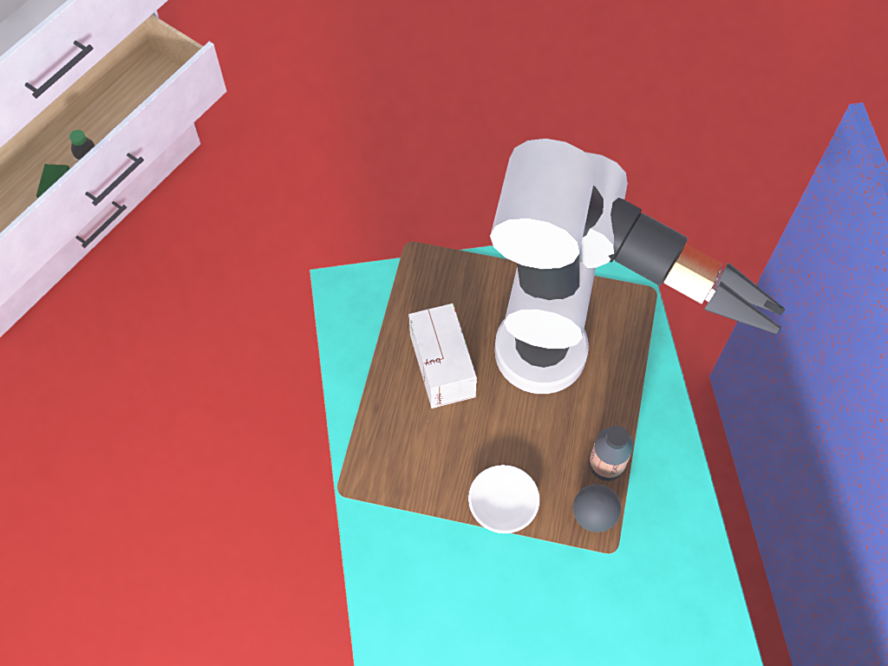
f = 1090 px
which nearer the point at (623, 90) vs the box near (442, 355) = The box near (442, 355)
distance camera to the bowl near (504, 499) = 5.2 feet
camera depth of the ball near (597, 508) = 4.9 feet
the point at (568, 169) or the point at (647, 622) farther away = The point at (647, 622)
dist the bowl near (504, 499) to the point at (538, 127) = 4.6 feet
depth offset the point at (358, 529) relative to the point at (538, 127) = -3.9 feet
